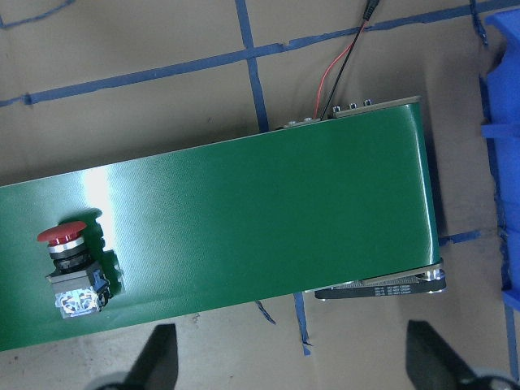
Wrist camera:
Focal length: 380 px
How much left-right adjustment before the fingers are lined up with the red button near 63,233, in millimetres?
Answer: left: 181
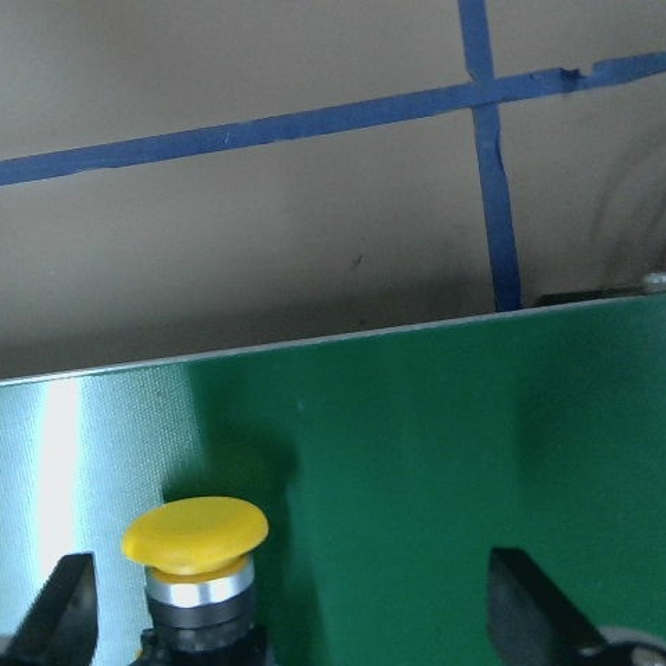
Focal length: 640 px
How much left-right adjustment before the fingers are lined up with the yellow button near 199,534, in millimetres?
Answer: left: 23
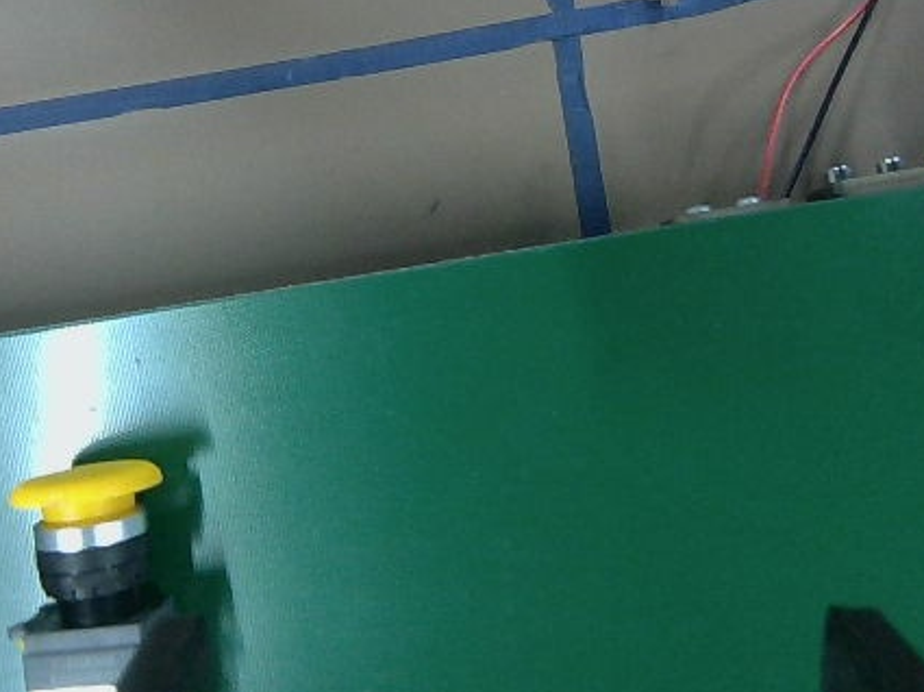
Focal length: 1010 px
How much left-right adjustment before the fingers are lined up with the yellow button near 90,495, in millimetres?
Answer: left: 106
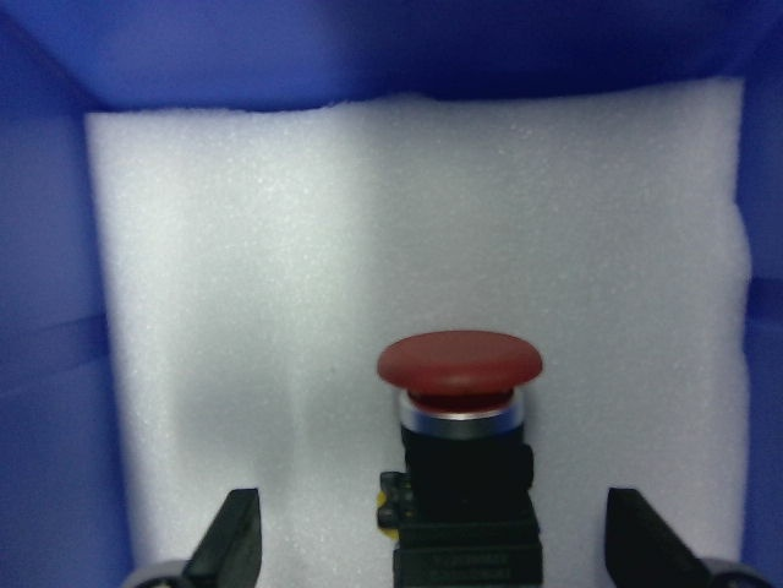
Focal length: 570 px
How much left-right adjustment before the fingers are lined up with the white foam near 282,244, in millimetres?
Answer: left: 47
